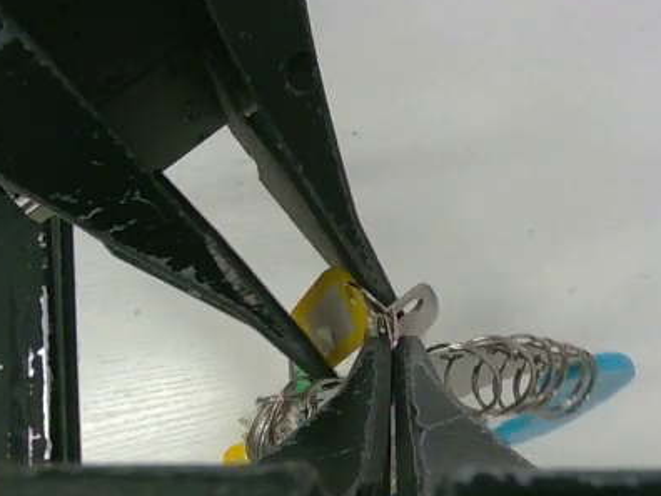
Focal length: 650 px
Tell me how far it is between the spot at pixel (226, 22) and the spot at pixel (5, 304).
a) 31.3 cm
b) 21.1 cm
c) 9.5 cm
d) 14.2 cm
a
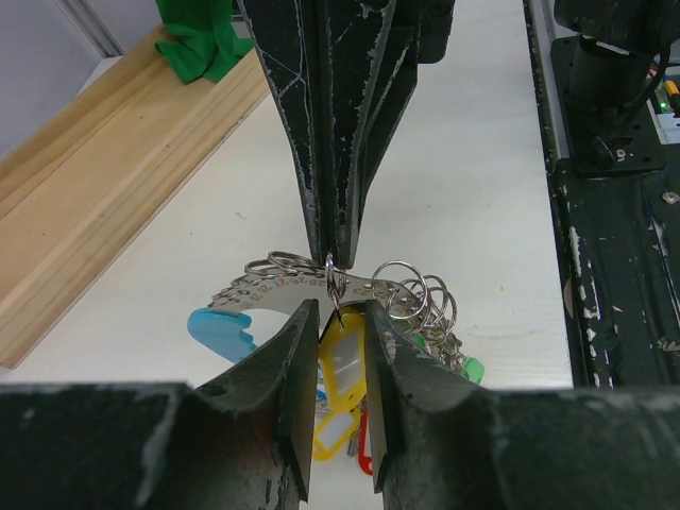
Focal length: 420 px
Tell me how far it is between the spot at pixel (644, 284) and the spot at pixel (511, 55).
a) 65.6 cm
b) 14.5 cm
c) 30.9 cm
c
